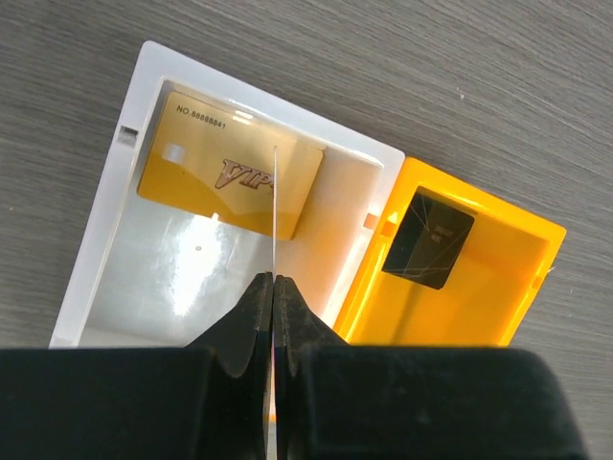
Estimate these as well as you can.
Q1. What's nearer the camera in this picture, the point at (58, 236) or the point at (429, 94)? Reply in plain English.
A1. In this photo, of the point at (58, 236) and the point at (429, 94), the one closer to the camera is the point at (58, 236).

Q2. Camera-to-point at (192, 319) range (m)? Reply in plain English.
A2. The picture puts the point at (192, 319) at a depth of 0.260 metres.

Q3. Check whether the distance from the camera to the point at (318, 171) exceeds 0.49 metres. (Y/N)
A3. N

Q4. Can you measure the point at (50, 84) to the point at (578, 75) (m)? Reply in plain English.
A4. Taking depth into account, the point at (50, 84) and the point at (578, 75) are 0.353 metres apart.

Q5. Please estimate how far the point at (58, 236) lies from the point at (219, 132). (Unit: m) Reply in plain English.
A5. The point at (58, 236) and the point at (219, 132) sit about 0.110 metres from each other.

